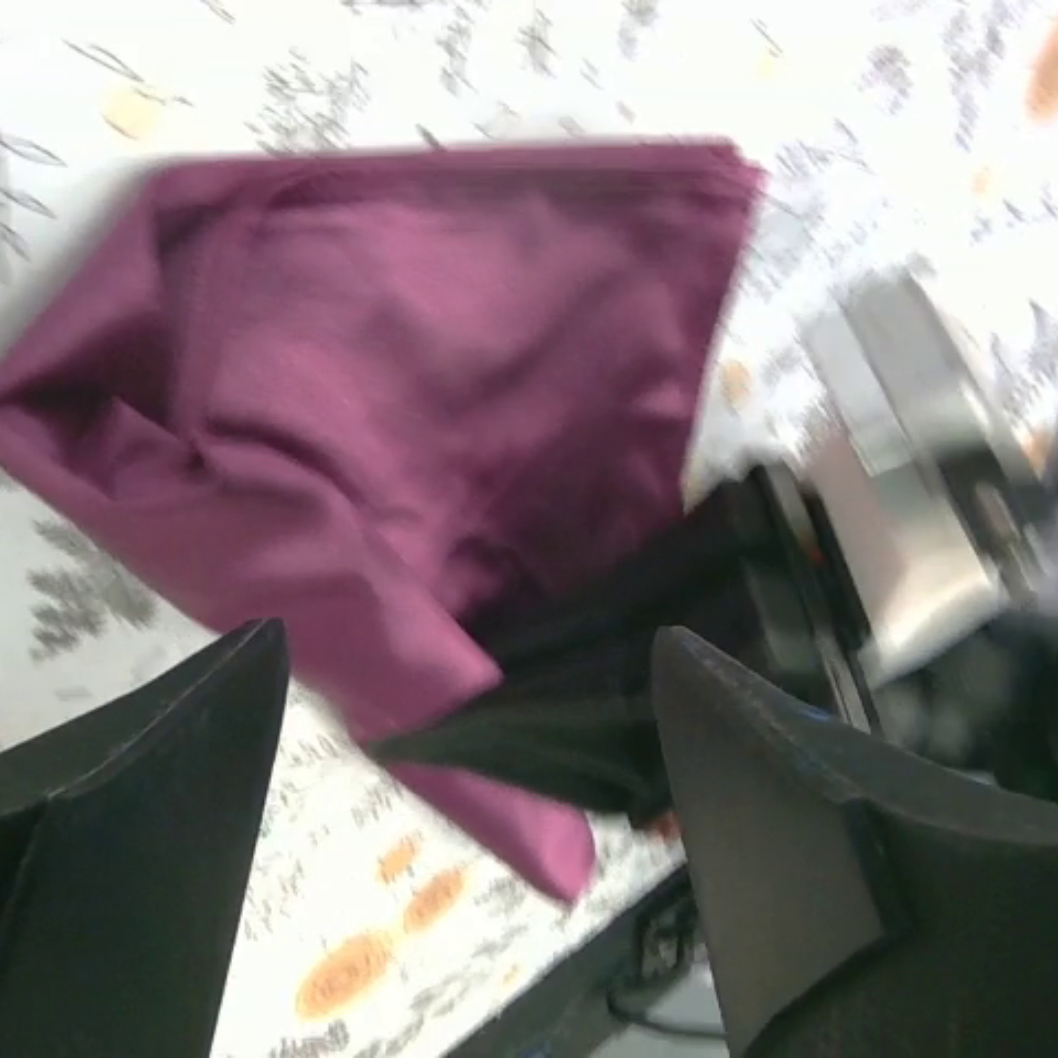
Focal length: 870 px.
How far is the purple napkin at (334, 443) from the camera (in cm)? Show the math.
Physical size ≈ 14.5 cm
Edge pixels: (194, 615), (577, 148)
Size in the image = sqrt((577 - 194)^2 + (615 - 148)^2) = 604 px
Distance = focal length * physical size / size in the image = 870 * 14.5 / 604 = 20.9 cm
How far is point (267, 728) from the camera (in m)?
0.136
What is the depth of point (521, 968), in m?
0.404
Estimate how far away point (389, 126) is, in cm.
18.5
